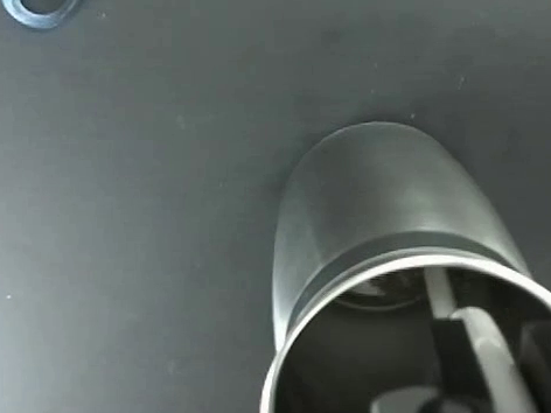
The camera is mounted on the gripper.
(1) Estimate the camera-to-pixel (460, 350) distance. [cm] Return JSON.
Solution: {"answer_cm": 15.0}
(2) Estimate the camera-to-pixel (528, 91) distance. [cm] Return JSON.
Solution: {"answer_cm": 41.4}
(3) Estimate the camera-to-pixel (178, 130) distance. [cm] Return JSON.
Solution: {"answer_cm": 42.8}
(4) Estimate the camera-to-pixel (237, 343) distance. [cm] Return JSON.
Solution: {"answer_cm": 44.9}
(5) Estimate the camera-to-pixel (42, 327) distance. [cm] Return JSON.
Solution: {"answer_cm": 45.3}
